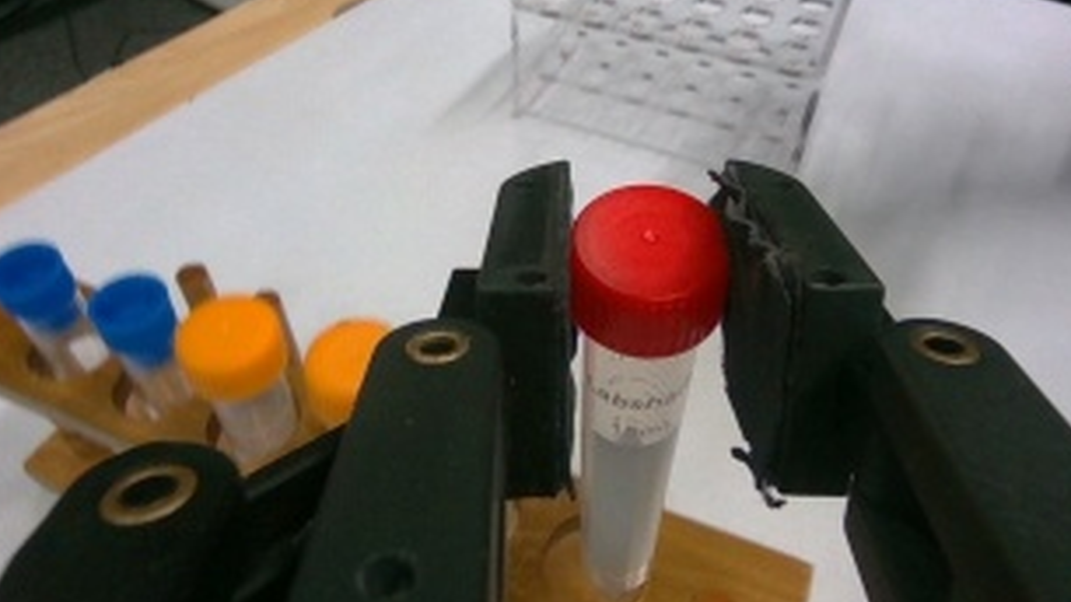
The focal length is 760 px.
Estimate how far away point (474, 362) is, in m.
0.068
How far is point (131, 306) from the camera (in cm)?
17.0
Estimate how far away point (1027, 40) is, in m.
0.487
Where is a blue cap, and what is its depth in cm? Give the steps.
Position in the image: (134, 316)
Endpoints: (119, 278), (152, 366)
Span in pixels = sqrt((152 - 119)^2 + (366 - 278)^2) = 94 px
Actual span: about 2.2 cm
Depth = focal length * actual span / span in pixels = 760 * 2.2 / 94 = 17.8 cm
